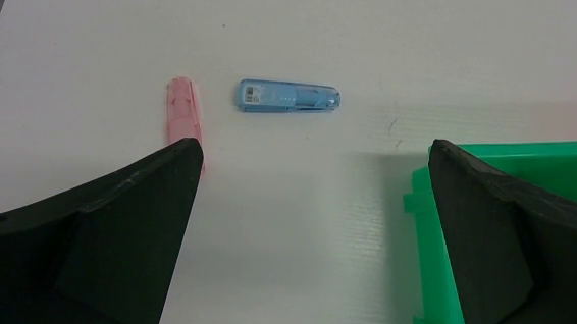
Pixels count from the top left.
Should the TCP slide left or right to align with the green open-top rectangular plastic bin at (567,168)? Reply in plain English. Right, that's it.
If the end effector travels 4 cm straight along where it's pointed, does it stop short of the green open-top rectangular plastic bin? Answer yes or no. yes
